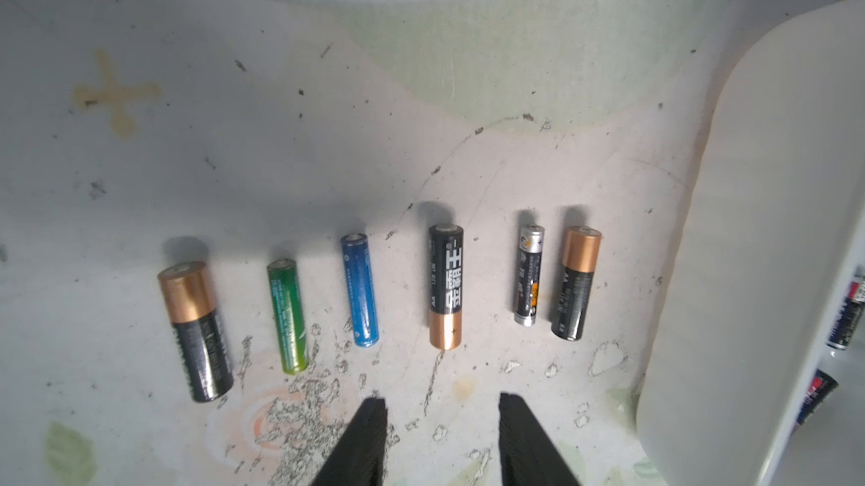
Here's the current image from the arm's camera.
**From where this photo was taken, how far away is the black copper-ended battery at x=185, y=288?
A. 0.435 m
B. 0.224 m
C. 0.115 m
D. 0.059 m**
C

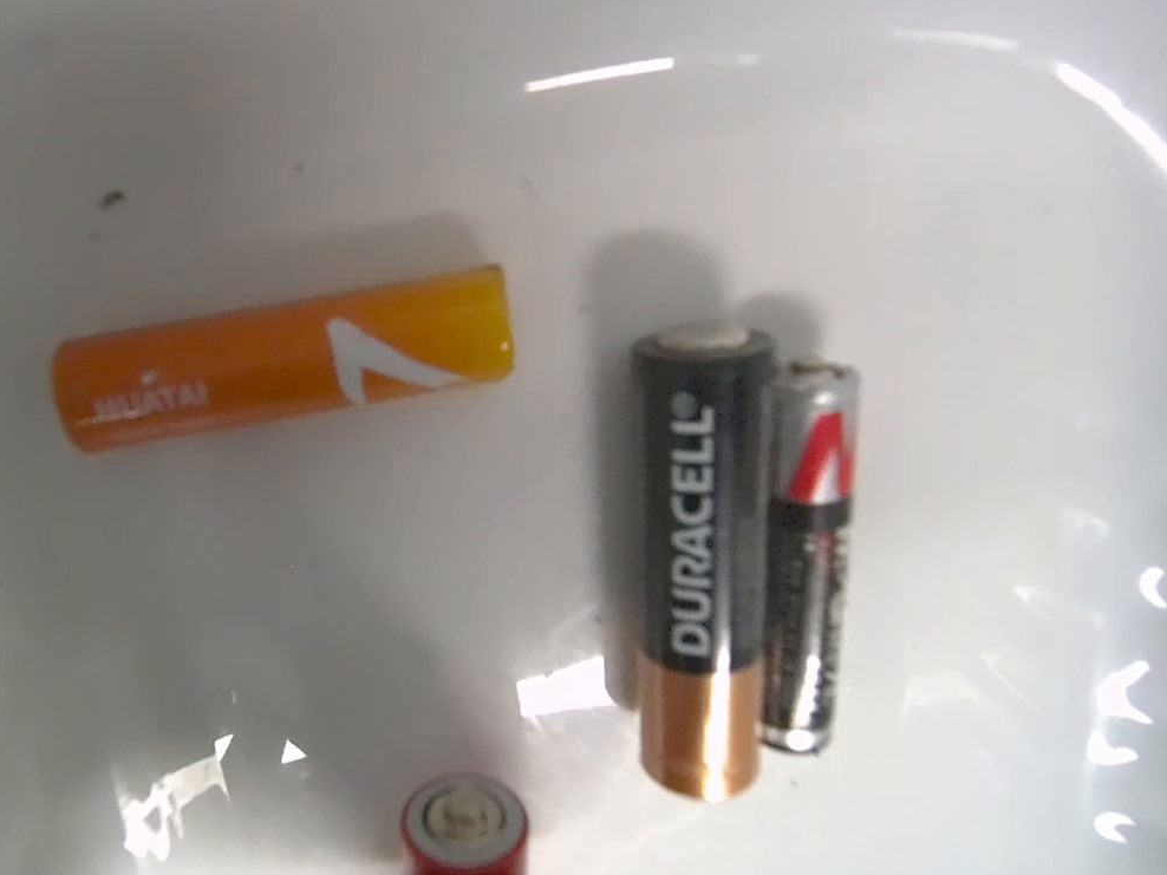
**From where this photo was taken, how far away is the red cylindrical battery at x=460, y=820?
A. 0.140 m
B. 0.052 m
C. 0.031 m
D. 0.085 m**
D

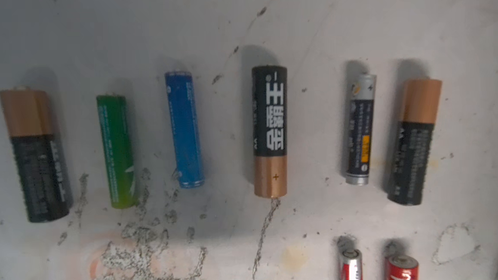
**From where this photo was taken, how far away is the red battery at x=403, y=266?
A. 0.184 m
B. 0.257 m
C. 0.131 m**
C

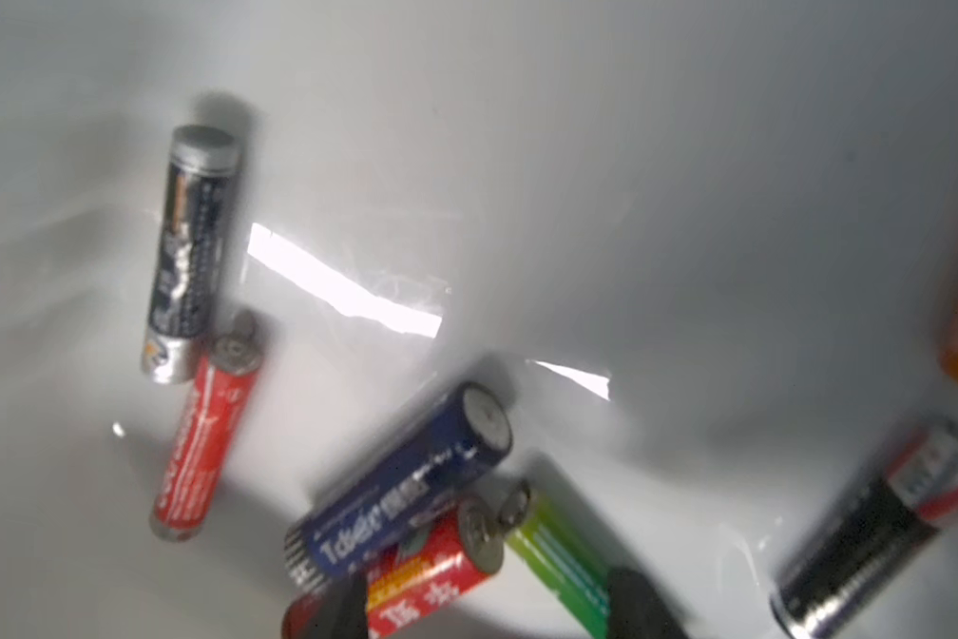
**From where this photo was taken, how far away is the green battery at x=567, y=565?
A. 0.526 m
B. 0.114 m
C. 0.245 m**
B

